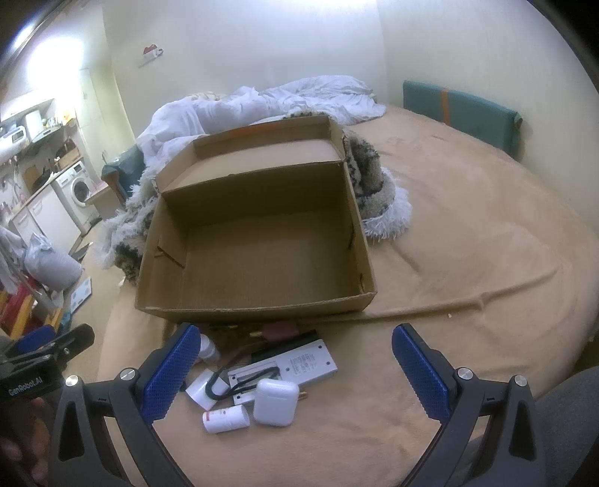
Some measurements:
what is distance of the white earbud case located at (x=274, y=401) to the camera
=> 196 mm
Distance, the teal cushion located at (x=461, y=109) to the white earbud case located at (x=274, y=401)?
=> 1583 mm
how far away is the small white tube located at (x=226, y=415) from the camera in this shot
=> 195 mm
The grey power strip located at (x=295, y=365) — depth?
=> 248 mm
So how far is the grey power strip located at (x=295, y=365) from the open cardboard box located at (x=258, y=240)?
=> 220 mm
I want to know how far the spot at (x=367, y=155) is from the camera.
=> 412 mm
